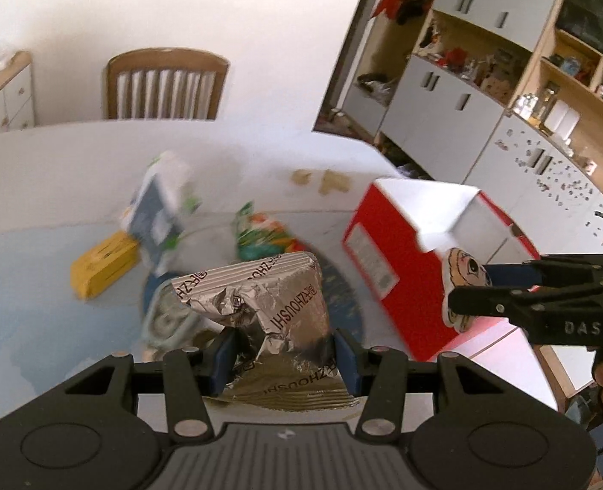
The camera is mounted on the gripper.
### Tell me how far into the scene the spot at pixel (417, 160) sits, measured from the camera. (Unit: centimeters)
245.0

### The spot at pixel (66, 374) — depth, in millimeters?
221

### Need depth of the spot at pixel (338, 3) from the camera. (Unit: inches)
43.5

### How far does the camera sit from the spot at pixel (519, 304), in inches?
5.2

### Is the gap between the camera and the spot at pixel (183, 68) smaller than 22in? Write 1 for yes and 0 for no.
0

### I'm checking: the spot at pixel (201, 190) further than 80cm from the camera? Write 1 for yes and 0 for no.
0

